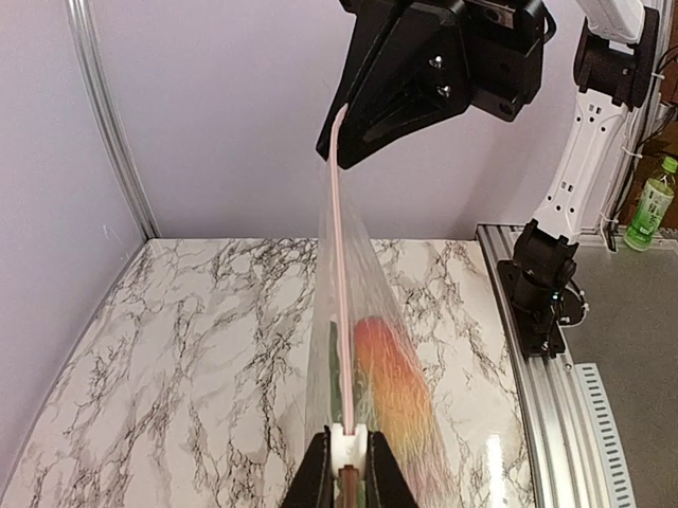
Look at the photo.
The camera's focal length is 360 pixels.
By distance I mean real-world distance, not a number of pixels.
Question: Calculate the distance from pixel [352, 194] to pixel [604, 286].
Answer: 505 mm

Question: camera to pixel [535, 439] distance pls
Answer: 353 mm

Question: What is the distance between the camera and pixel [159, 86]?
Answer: 542 mm

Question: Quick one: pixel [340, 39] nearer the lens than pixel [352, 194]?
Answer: Yes

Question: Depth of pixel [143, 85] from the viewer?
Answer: 540 mm

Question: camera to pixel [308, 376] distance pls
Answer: 452 mm

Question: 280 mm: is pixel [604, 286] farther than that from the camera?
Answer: Yes

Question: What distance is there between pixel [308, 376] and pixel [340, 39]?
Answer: 497 mm

